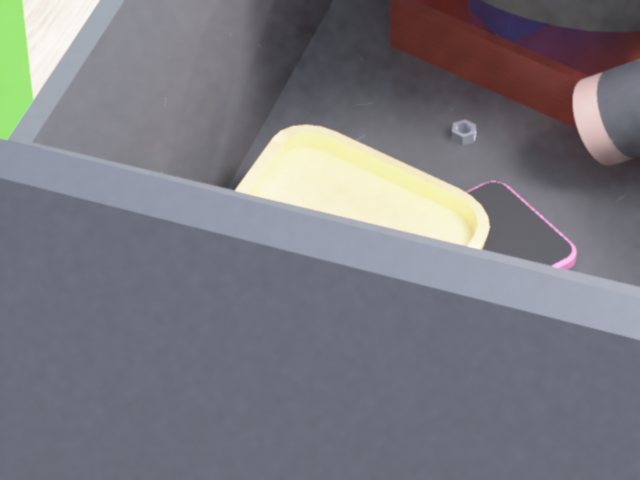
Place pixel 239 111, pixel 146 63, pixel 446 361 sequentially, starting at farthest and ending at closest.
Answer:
pixel 239 111
pixel 146 63
pixel 446 361

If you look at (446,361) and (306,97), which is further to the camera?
(306,97)

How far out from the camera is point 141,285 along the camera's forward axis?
0.986 metres

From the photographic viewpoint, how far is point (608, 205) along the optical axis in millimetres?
1441

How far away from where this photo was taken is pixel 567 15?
1405mm

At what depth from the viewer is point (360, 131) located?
148.7 cm

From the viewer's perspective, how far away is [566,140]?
1.480 m

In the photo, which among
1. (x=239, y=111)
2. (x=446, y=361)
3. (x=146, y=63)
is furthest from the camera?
(x=239, y=111)

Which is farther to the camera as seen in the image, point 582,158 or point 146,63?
point 582,158

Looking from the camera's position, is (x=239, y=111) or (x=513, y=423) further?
(x=239, y=111)

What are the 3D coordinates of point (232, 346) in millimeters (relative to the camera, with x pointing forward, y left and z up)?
(991, 33, -40)

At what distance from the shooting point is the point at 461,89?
1.512 m

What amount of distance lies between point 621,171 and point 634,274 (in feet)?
0.266

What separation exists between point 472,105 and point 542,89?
0.043m

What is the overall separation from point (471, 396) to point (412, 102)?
55.9cm

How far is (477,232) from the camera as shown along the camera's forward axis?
4.570 ft

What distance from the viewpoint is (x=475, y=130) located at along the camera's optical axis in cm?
147.8

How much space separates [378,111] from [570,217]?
0.444 feet

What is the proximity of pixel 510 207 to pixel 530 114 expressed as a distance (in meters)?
0.087

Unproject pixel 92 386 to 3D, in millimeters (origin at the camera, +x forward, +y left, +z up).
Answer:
(1036, 89, -57)

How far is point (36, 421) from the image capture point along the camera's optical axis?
1064 mm

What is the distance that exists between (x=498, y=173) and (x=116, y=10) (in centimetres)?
31.5

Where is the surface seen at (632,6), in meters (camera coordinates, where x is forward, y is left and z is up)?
(1.394, -0.164, 0.123)
